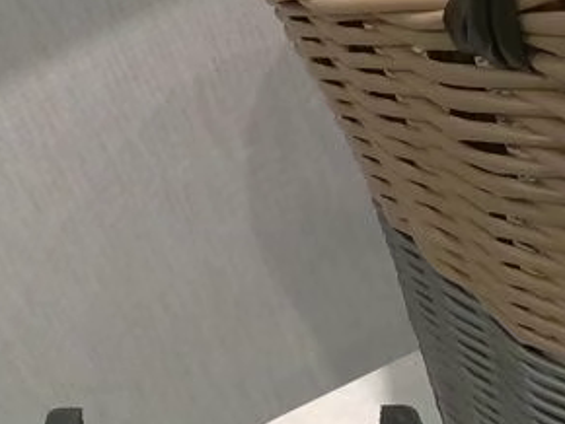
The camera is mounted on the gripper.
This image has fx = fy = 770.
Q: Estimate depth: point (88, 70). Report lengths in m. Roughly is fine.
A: 0.49
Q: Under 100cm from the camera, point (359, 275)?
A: yes
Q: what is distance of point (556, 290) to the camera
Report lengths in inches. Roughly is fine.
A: 8
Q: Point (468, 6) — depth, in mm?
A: 170
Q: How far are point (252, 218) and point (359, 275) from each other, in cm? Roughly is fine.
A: 12
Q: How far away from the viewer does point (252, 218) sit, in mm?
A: 589
